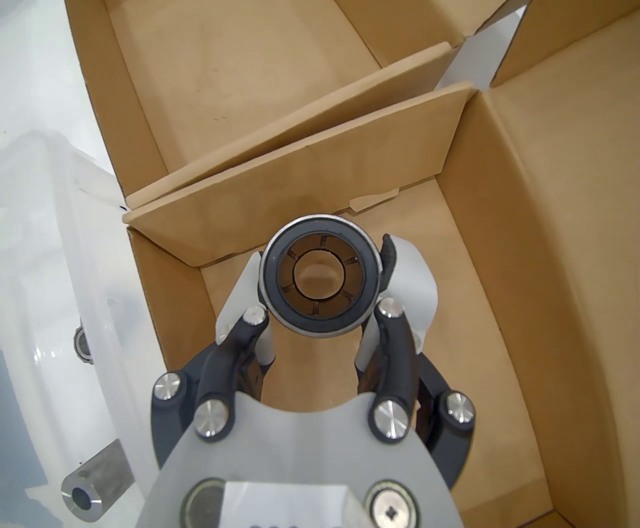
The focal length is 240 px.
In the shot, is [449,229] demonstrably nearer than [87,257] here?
No

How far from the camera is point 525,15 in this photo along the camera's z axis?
0.249 ft

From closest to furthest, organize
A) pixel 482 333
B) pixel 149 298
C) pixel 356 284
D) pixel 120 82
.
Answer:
pixel 356 284
pixel 149 298
pixel 482 333
pixel 120 82

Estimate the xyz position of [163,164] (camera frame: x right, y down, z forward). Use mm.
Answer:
(-125, -74, 195)

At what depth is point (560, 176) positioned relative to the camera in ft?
0.310

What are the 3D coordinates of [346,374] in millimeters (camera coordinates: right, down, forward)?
(24, 88, 172)

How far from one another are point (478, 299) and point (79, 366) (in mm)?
331

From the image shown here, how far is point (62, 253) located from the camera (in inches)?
8.10

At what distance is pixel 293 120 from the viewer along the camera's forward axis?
0.123 meters

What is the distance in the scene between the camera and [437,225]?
0.555ft

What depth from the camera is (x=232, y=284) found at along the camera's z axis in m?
0.188

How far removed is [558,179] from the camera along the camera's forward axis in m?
0.095

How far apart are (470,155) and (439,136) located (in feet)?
0.070

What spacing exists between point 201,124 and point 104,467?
27.9 centimetres

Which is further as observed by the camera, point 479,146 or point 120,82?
point 120,82

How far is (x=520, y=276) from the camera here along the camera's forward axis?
12.2cm

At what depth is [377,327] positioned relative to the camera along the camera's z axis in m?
0.084

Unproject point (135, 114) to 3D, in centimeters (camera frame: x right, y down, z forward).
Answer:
(-14.6, -11.5, 18.8)

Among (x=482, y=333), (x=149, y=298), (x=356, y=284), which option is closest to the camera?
(x=356, y=284)

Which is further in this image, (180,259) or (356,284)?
(180,259)

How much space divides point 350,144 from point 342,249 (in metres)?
0.059

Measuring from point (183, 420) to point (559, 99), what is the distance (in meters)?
0.183

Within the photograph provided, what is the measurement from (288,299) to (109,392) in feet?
0.275
